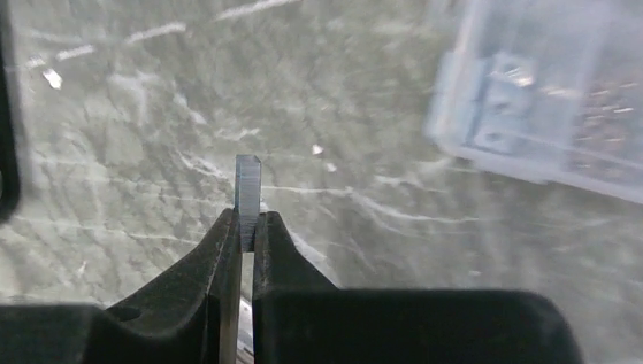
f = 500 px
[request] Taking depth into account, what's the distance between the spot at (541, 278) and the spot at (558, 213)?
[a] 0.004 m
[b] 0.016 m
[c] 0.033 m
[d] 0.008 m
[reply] c
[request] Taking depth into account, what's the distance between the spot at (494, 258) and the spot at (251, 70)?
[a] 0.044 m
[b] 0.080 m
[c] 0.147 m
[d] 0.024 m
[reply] c
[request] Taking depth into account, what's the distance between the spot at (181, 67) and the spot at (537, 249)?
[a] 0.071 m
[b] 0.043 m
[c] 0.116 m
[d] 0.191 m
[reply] d
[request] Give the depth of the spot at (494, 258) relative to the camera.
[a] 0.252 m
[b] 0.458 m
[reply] a
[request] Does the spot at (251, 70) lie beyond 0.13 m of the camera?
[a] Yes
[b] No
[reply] a
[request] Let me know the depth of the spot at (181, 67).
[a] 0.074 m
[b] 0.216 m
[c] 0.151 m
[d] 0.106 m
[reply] b
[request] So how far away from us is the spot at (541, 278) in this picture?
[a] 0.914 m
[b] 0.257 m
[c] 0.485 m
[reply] b
